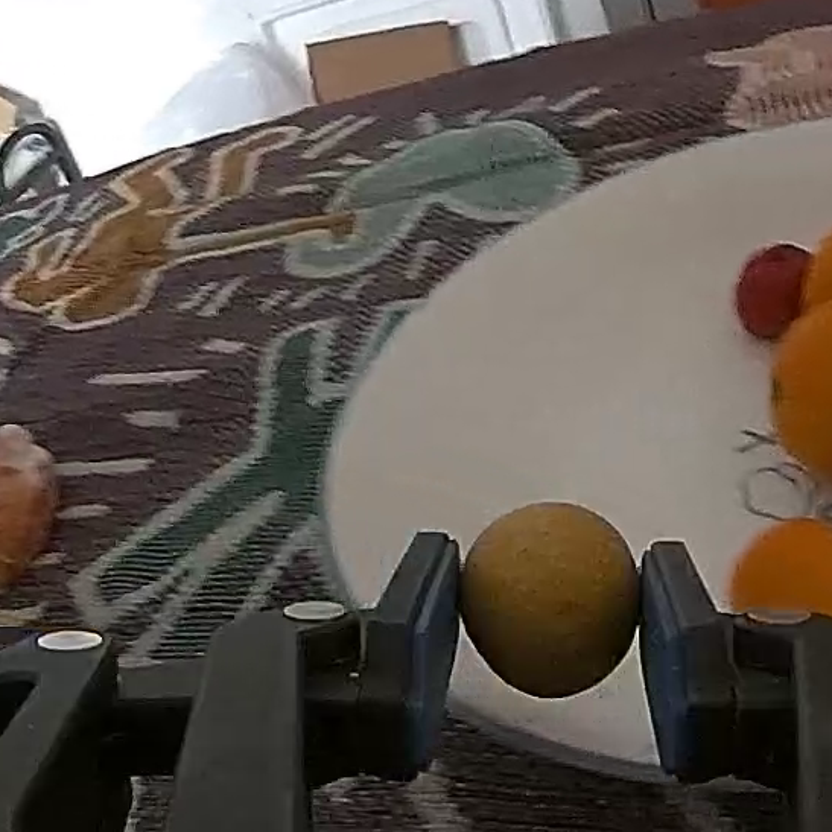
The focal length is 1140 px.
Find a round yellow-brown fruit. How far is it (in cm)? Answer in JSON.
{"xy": [546, 580], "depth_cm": 11.9}
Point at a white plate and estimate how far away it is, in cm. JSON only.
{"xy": [589, 367], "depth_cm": 27.5}
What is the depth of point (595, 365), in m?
0.276
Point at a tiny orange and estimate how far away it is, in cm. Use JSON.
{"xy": [800, 566], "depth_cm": 18.8}
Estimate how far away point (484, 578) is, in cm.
12.1
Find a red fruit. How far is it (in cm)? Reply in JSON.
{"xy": [774, 279], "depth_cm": 27.5}
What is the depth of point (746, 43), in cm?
47.0
